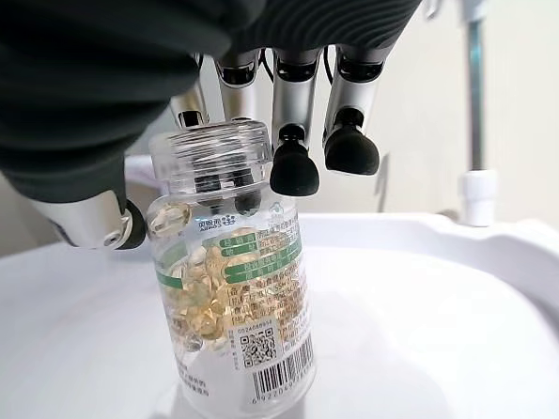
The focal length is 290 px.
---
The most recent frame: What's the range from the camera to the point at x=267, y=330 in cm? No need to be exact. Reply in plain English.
The point at x=267, y=330 is at a depth of 9 centimeters.
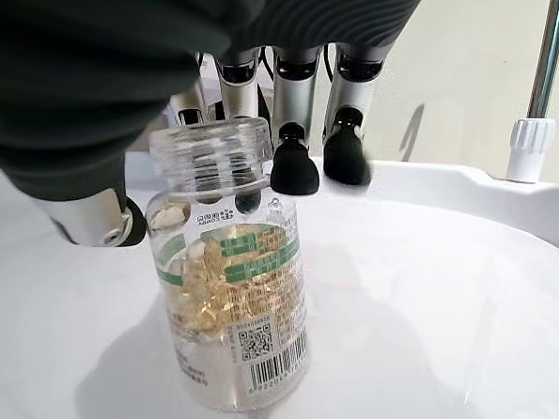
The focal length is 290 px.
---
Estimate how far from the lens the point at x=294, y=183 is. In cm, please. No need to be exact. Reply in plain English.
The point at x=294, y=183 appears at a camera distance of 10 centimeters.
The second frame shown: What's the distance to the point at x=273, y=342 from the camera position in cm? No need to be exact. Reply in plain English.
Seen from the camera, the point at x=273, y=342 lies at a depth of 11 centimeters.
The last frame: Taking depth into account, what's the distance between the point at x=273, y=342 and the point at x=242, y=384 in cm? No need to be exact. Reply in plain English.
Measured in 3D, the distance from the point at x=273, y=342 to the point at x=242, y=384 is 2 centimeters.
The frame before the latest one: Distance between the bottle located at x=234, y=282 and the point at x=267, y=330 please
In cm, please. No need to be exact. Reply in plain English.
The real-world distance between the bottle located at x=234, y=282 and the point at x=267, y=330 is approximately 2 centimeters.
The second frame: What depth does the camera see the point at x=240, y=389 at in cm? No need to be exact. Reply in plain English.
The depth of the point at x=240, y=389 is 11 centimeters.
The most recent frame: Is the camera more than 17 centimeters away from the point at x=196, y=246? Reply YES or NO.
NO
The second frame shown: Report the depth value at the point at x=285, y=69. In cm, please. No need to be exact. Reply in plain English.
The point at x=285, y=69 has a depth from the camera of 11 centimeters.
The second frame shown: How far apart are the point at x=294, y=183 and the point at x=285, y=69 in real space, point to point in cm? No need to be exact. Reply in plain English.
Going straight from the point at x=294, y=183 to the point at x=285, y=69 covers 5 centimeters.
